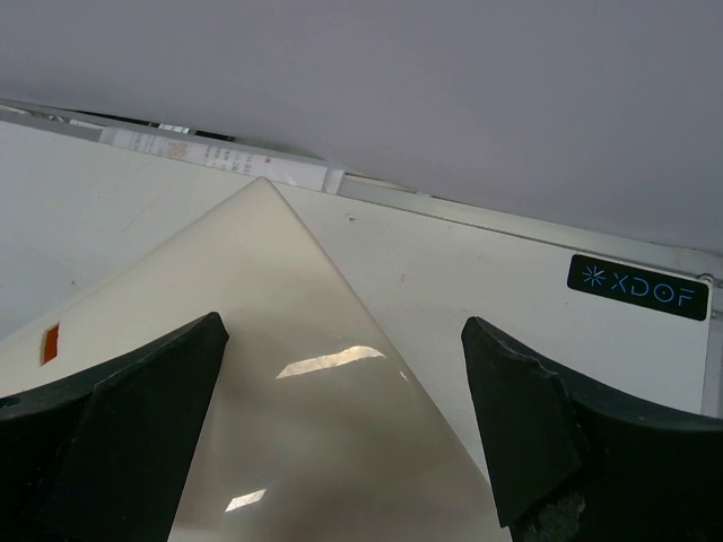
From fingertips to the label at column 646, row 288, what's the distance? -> around 34.2 centimetres
